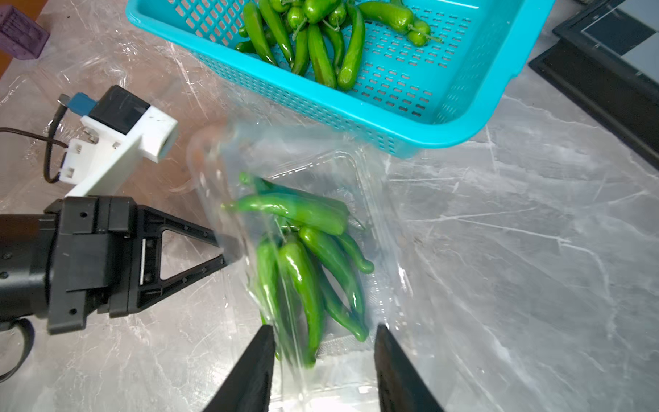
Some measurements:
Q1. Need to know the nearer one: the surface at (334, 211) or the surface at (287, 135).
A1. the surface at (334, 211)

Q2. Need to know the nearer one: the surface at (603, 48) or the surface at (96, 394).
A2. the surface at (603, 48)

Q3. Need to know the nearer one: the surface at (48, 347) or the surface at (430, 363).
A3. the surface at (430, 363)

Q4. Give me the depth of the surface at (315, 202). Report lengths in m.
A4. about 0.197 meters

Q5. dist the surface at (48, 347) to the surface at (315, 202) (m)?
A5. about 0.356 meters

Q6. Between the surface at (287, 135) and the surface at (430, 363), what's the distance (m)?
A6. about 0.253 meters

